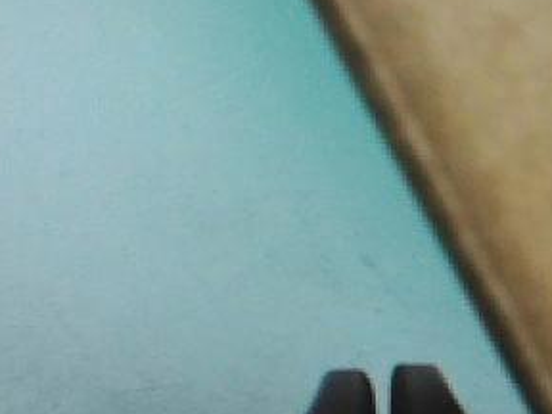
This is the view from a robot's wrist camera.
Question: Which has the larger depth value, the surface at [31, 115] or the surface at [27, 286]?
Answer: surface at [31, 115]

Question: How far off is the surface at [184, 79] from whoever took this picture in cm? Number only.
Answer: 59.4

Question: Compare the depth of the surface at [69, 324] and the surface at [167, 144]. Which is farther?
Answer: surface at [167, 144]

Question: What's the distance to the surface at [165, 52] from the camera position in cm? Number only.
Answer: 61.1

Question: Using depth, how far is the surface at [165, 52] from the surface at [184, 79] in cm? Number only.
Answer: 2.9

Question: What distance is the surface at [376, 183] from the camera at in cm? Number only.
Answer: 56.4

